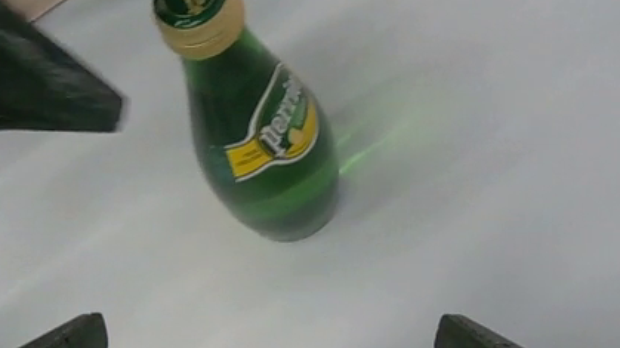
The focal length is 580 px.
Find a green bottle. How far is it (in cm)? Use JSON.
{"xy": [262, 141], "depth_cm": 23.8}
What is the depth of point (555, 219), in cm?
32.1
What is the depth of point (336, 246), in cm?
34.3
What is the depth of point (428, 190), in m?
0.34
